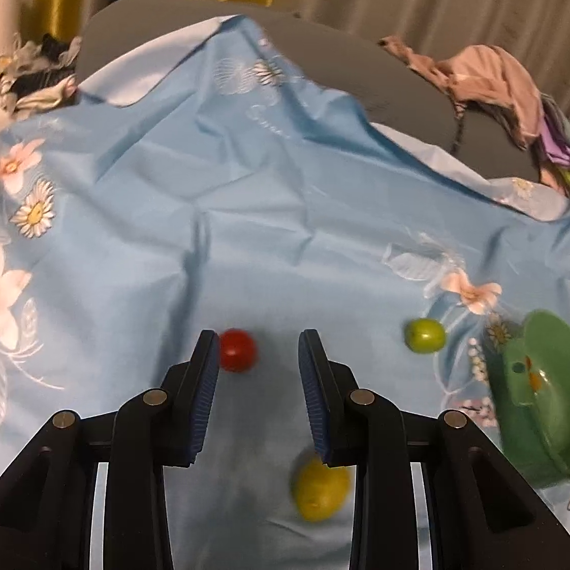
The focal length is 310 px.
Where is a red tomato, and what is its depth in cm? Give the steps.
Position in the image: (237, 350)
Opposite edges: (238, 329), (238, 372)
Apparent size = 372 − 329 = 43 px
Physical size ≈ 3.1 cm
Distance from the camera = focal length × physical size ÷ apparent size = 310 × 3.1 ÷ 43 = 22.3 cm
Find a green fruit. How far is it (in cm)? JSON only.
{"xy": [424, 335], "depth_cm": 25.2}
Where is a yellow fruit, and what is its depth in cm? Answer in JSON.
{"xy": [320, 483], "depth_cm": 14.9}
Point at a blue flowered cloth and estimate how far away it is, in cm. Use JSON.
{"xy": [144, 193], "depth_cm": 27.8}
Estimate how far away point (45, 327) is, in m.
0.189
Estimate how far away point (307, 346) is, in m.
0.106
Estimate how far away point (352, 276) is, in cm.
30.1
